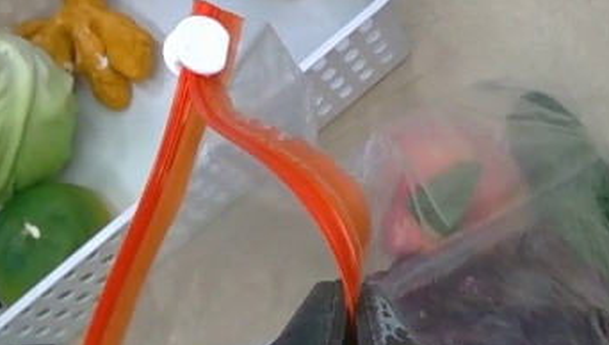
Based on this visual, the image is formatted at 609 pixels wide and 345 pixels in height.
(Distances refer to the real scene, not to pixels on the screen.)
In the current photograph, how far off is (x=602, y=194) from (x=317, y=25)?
0.637 feet

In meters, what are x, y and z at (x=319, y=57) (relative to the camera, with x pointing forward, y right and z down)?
(0.370, 0.008, -0.056)

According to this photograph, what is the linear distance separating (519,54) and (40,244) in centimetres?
27.9

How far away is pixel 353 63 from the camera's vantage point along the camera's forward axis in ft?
1.315

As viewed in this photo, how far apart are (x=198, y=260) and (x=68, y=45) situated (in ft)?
0.537

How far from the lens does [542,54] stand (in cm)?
41.5

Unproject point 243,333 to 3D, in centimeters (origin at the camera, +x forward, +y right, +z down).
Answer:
(43.7, -3.3, 8.7)

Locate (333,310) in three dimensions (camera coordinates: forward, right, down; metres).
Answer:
(0.122, 0.005, 0.021)

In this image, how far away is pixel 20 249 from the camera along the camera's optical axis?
42.8 cm

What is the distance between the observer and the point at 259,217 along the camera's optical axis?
1.474 feet

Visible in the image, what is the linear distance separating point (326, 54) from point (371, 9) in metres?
0.030

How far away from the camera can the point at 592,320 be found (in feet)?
1.107

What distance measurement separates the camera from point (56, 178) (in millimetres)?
499

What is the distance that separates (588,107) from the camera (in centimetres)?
40.0

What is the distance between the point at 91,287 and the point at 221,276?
7.0 centimetres

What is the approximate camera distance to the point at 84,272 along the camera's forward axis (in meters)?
0.399

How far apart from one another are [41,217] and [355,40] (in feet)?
0.637

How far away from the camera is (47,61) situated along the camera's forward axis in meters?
0.439
